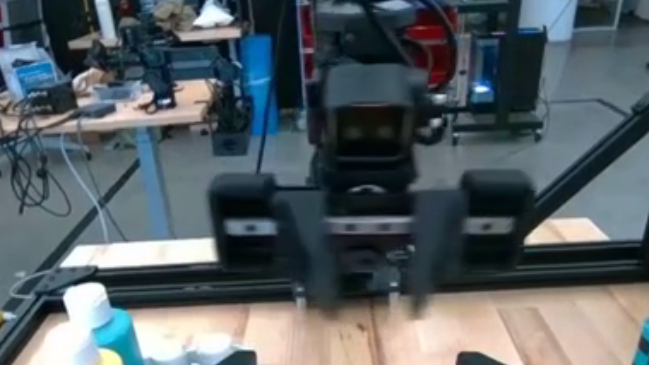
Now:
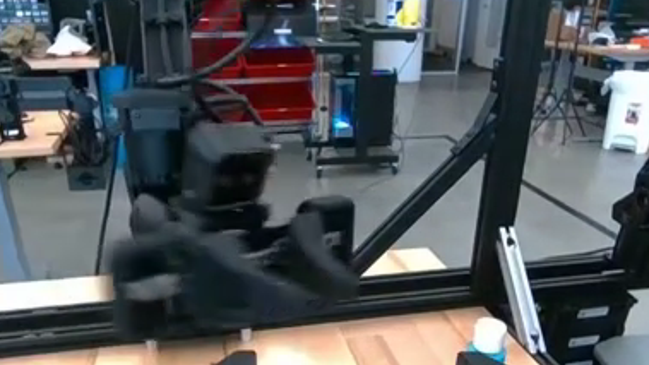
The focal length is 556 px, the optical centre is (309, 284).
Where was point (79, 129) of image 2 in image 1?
[223, 97]
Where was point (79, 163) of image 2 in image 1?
[223, 130]
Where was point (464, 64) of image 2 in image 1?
[626, 17]
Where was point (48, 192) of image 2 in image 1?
[194, 158]
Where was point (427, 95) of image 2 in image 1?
[579, 54]
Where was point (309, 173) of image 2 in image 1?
[445, 141]
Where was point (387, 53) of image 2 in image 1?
[537, 10]
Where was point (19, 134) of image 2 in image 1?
[171, 103]
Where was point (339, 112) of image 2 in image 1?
[480, 75]
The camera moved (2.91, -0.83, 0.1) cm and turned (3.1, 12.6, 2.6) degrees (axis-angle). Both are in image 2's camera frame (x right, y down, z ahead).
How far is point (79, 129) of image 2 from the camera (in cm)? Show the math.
Same point in image 1: (223, 97)
Lens distortion: small
Corrected for the turn = (223, 97) rotated by (-3.1, -12.6, -2.6) degrees = (86, 127)
Shift in x = 86 - 79 = 7 px, too small to triangulate
Depth: about 197.5 cm
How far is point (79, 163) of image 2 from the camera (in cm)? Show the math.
Same point in image 1: (223, 130)
Lens distortion: small
Corrected for the turn = (223, 130) rotated by (-3.1, -12.6, -2.6) degrees = (87, 161)
Shift in x = 87 - 79 = 8 px, too small to triangulate
Depth: about 194.0 cm
